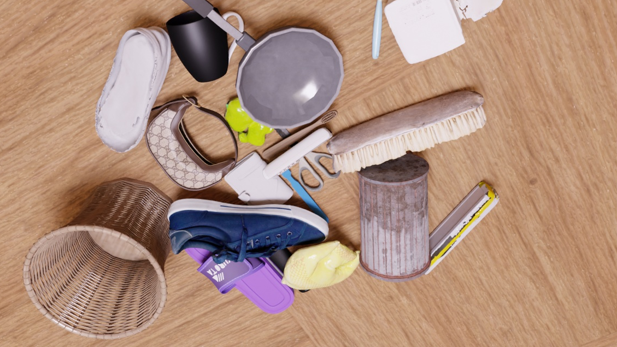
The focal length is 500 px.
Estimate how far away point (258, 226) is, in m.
0.826
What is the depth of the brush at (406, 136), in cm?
84.6
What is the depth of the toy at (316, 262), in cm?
95.5
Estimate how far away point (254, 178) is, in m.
0.905
